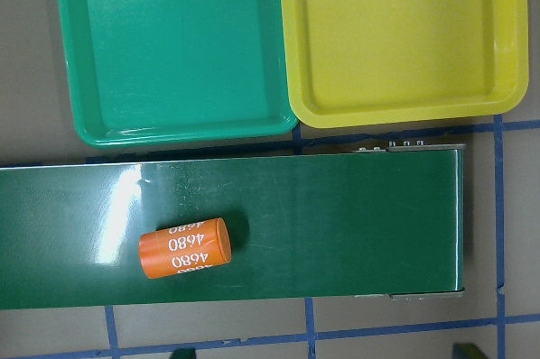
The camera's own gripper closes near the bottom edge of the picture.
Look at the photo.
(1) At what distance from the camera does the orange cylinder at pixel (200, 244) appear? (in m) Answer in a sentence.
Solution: Judging by eye, the orange cylinder at pixel (200, 244) is 0.408 m from the camera.
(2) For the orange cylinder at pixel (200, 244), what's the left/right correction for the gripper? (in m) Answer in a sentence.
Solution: The off-center distance of the orange cylinder at pixel (200, 244) from the gripper centerline is 0.101 m left.
